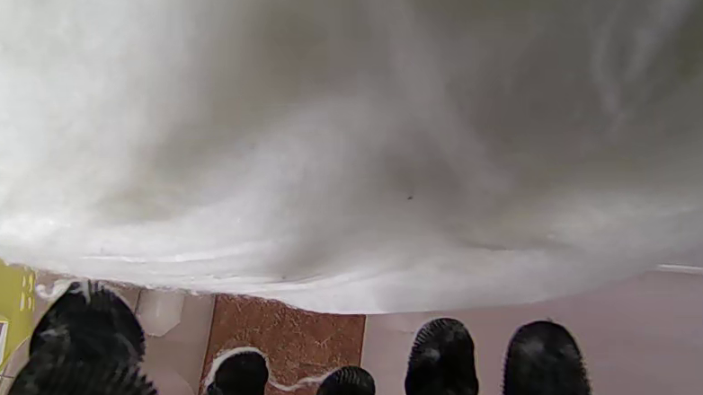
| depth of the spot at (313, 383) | 18.1 in |
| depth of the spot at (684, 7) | 3.0 in |
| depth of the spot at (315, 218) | 4.9 in |
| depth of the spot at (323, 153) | 4.0 in |
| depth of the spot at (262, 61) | 3.1 in |
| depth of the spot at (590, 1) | 2.9 in |
